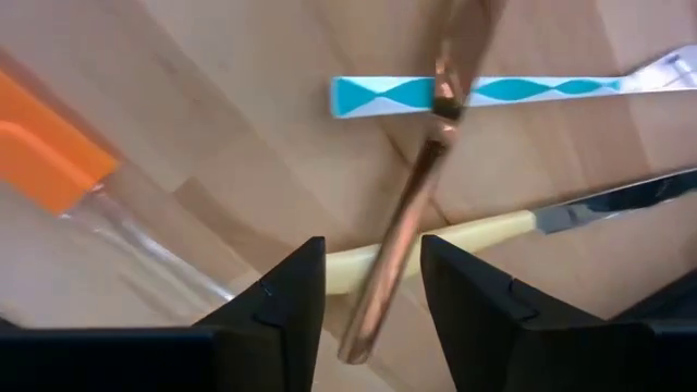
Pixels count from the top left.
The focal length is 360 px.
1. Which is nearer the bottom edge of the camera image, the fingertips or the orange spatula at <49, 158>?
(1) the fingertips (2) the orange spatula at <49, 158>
(1)
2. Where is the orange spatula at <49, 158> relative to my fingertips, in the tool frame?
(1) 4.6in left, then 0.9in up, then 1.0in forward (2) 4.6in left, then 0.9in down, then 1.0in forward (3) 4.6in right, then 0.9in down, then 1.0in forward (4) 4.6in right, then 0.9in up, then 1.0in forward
(1)
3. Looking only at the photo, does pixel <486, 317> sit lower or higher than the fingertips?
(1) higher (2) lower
(2)
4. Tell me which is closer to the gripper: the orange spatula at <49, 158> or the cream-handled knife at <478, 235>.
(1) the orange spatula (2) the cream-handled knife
(2)
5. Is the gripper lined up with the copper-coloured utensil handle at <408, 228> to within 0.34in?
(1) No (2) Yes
(1)
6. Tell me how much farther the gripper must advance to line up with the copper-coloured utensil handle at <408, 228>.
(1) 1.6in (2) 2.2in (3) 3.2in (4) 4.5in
(1)
